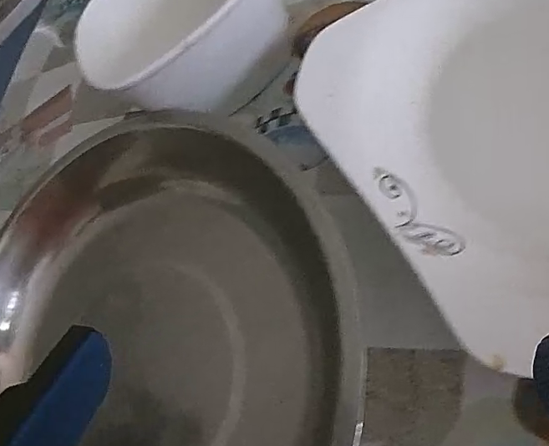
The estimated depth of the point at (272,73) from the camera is 25.3 cm.
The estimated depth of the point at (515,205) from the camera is 16.9 cm.
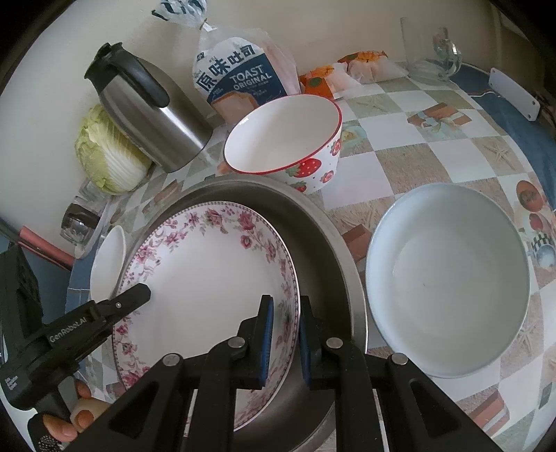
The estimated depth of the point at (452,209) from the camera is 10.8 cm.
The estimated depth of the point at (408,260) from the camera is 12.3 cm.
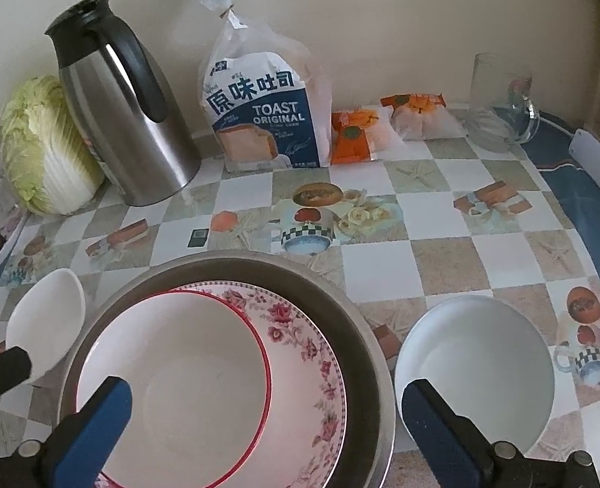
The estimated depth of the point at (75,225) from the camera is 39.8 cm.
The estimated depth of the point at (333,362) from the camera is 17.9 cm.
